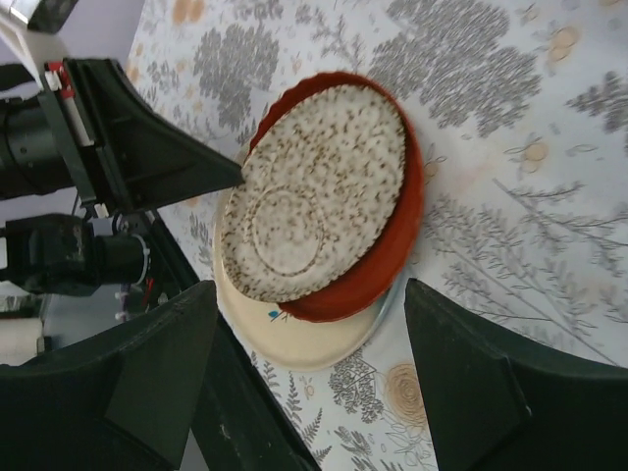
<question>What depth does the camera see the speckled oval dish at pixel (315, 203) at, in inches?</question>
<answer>10.5 inches.</answer>
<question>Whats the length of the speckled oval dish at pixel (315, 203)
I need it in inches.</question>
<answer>6.8 inches.</answer>
